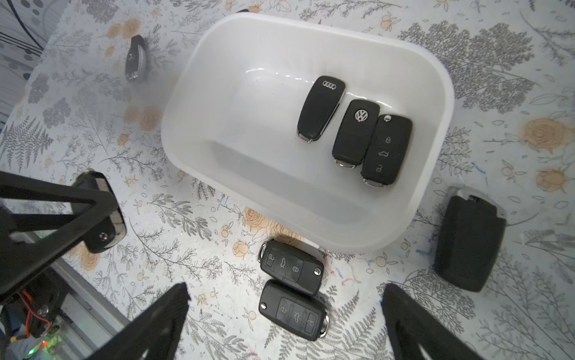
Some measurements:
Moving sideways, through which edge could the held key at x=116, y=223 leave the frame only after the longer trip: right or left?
Right
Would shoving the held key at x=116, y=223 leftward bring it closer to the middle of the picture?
No
